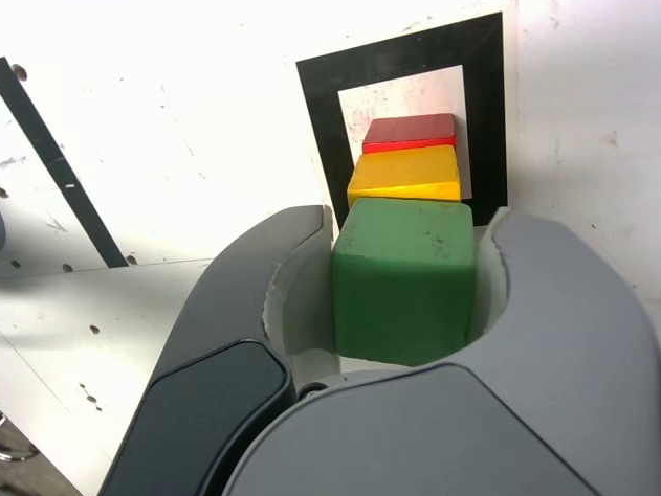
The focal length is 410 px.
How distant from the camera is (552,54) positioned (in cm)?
18.3

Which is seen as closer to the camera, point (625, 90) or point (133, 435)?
point (133, 435)

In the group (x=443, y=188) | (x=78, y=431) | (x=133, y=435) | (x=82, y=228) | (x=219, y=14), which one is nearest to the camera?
(x=133, y=435)

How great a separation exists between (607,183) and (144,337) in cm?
35.4

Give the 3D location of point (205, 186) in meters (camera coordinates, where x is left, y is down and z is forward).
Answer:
(0.079, -0.039, 0.257)

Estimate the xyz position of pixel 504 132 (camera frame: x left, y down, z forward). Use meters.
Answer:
(-0.087, -0.058, 0.204)

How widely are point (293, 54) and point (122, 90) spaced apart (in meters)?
0.106

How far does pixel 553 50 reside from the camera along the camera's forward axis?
0.182m

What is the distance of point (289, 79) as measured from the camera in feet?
0.693

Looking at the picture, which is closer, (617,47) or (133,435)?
(133,435)

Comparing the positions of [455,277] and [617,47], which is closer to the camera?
[455,277]

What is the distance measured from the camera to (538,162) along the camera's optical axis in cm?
20.9

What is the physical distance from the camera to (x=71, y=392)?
42.9 centimetres

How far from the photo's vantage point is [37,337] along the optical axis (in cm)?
38.5

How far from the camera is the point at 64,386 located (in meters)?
0.426

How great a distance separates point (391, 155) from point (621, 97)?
11.2 centimetres

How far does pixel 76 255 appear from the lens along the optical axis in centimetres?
31.4

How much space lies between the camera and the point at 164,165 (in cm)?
25.4

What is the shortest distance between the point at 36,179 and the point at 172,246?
10.4 cm

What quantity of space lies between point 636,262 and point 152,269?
12.40 inches

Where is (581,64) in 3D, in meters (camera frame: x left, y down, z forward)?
(-0.113, -0.083, 0.183)

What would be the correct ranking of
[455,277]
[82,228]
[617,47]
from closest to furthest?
[455,277] → [617,47] → [82,228]

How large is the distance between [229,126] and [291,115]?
0.038 m
